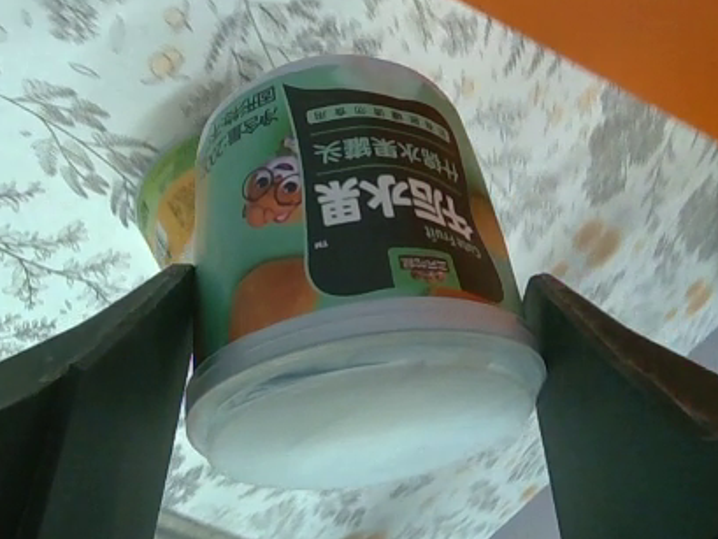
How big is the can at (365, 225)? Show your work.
True size ≈ 9.2 cm
Edge pixels: (365, 58), (365, 483)
Size in pixels = 483 − 58 = 425 px
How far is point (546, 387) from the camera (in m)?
0.13
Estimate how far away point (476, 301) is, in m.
0.12
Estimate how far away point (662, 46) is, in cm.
20.6
